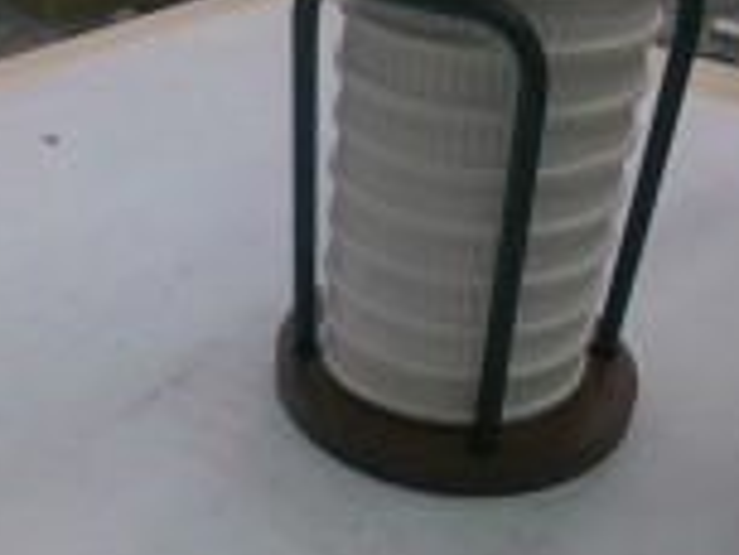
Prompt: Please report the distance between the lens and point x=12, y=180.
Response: 43.1 centimeters

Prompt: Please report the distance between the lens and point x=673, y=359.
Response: 34.6 centimeters

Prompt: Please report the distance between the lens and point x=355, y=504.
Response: 27.6 centimeters

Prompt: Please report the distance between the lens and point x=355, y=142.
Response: 26.6 centimeters

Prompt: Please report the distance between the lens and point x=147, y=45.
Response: 58.8 centimeters

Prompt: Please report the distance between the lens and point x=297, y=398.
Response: 29.9 centimeters

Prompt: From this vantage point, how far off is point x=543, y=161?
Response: 24.9 centimeters

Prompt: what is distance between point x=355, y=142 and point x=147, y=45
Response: 35.7 centimeters

